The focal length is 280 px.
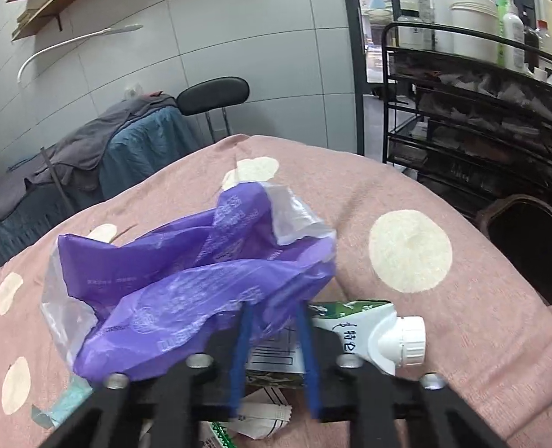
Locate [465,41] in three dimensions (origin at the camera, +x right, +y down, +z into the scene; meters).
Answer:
(0.398, -0.394, 0.384)

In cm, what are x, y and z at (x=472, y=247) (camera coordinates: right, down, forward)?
(14.9, 1.6, 17.1)

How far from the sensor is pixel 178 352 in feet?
0.32

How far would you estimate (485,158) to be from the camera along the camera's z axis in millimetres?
493

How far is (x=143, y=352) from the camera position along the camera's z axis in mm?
94

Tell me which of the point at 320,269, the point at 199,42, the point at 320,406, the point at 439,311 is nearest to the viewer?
the point at 320,406

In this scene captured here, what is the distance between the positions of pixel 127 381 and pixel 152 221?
225 mm

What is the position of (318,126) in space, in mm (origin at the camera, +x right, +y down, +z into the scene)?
(188, -438, 1180)

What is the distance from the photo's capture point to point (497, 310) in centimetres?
12.7

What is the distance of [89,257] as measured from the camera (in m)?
0.12

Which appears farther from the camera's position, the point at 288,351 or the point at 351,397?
the point at 288,351

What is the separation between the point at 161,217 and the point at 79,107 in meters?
1.51

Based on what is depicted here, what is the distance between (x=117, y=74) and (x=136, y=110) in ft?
1.66

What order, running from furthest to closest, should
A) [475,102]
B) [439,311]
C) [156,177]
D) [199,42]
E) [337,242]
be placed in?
[199,42] → [475,102] → [156,177] → [337,242] → [439,311]

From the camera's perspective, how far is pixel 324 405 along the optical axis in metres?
0.06

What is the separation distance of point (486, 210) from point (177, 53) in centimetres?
126.2

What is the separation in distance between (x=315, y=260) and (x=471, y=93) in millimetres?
566

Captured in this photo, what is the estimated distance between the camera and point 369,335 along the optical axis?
4.79 inches

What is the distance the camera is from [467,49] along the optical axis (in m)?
0.39

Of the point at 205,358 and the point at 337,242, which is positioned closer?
the point at 205,358

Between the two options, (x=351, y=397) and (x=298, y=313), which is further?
(x=298, y=313)

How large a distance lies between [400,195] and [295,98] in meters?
1.03

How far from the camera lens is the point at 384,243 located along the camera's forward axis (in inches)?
7.42
